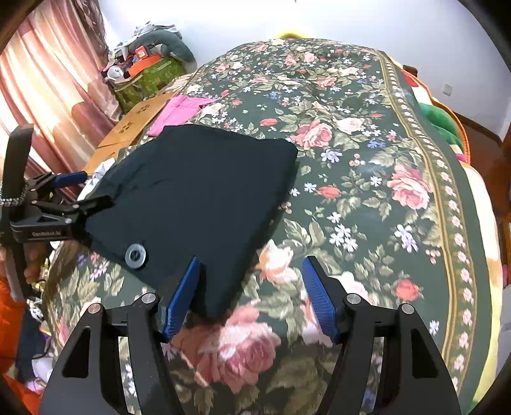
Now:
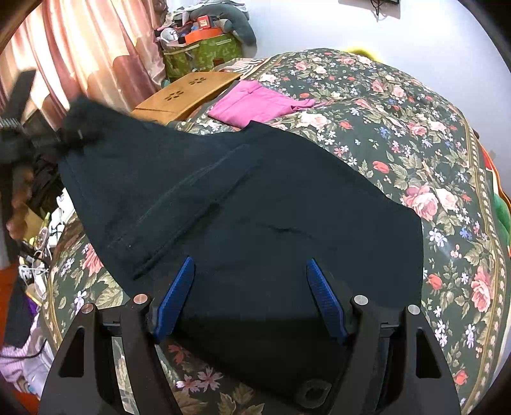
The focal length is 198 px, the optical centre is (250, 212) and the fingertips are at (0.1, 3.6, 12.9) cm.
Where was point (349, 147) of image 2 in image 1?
[237, 118]
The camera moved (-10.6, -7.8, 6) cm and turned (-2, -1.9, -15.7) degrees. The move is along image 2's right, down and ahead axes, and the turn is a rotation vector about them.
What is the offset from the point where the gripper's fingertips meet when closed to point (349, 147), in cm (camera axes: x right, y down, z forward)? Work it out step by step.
In image 1: (237, 118)
Lens distortion: too large to triangulate
Depth ≈ 24.3 cm
Right of the camera ≈ 14.0 cm
Down from the camera ≈ -9.2 cm
Offset = (right, down, depth) − fingertips = (14.0, -9.2, 24.3) − (0.1, 3.6, 12.9) = (13.9, -12.8, 11.4) cm
Would closing now pinch that exact spot? no
